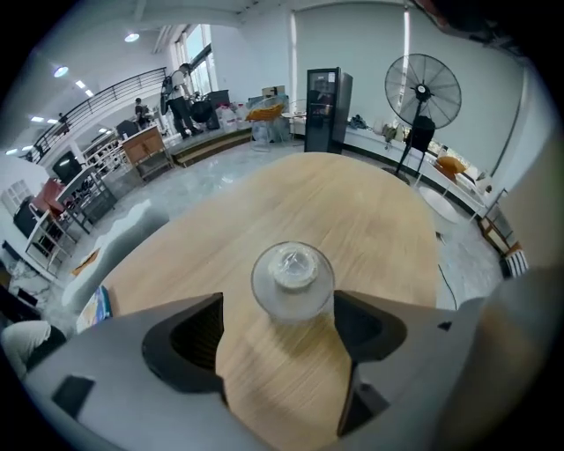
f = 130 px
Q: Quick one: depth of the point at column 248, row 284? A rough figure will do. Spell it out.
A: seventeen centimetres
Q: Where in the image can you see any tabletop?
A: column 352, row 203
